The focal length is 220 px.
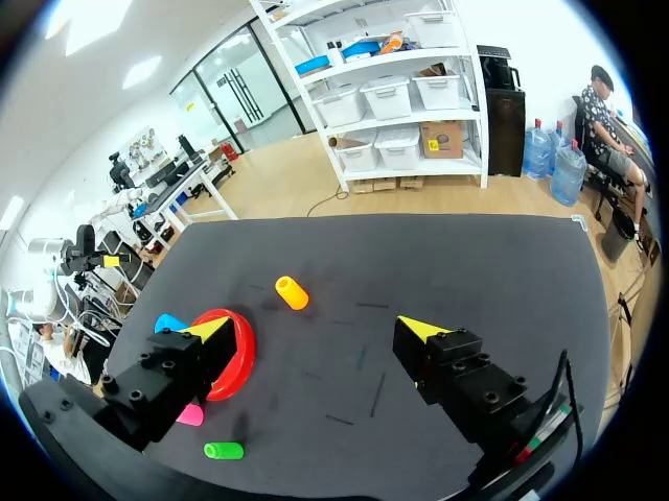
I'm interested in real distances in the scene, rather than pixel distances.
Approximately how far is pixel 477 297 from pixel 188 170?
2118 millimetres

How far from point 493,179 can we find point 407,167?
2.273 feet

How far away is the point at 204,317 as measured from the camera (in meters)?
0.364

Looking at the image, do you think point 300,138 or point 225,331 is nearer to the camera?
point 225,331

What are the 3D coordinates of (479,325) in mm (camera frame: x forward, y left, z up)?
(211, -197, -102)

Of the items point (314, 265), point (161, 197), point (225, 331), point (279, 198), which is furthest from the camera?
point (279, 198)

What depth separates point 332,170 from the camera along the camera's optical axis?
210.0 cm

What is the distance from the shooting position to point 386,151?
1328mm

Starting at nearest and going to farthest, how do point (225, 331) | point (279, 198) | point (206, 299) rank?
point (225, 331)
point (206, 299)
point (279, 198)

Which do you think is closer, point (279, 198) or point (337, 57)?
point (337, 57)

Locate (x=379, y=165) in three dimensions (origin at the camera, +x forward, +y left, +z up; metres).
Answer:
(1.514, -0.428, 0.576)

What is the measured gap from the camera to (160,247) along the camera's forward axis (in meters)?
2.650

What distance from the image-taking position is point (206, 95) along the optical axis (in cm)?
311.2

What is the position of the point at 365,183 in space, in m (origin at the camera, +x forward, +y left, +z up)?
(1.652, -0.339, 0.471)

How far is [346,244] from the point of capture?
0.392 meters

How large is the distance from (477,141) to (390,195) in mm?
834

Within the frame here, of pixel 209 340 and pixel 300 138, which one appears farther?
pixel 300 138

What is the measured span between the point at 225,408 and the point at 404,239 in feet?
1.320

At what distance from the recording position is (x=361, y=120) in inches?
48.89

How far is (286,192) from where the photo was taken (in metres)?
2.166

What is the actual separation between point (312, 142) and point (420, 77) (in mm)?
2234

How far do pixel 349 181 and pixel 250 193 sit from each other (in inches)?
52.16

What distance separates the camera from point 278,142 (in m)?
3.639
